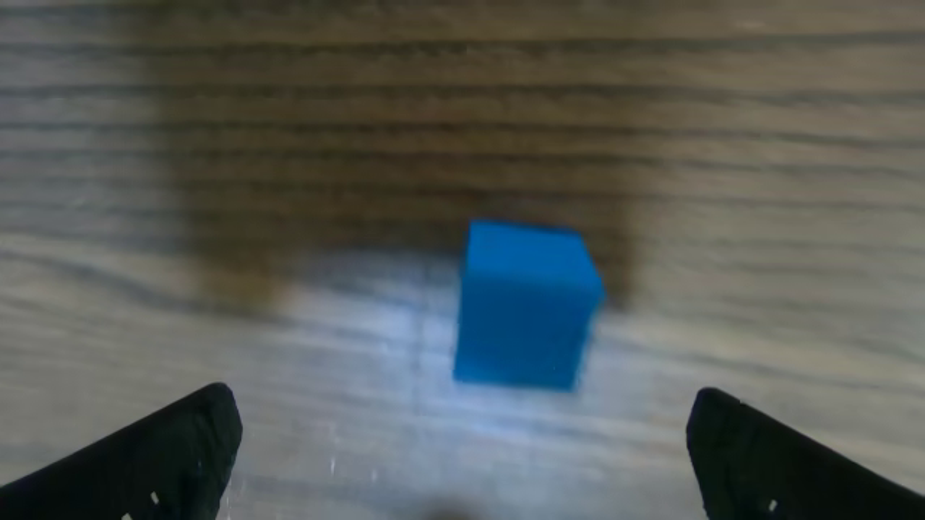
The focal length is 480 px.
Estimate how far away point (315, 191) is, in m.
0.11
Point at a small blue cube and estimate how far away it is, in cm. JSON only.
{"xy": [522, 306], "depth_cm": 8.9}
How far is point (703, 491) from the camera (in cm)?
9.2
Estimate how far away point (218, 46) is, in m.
0.10
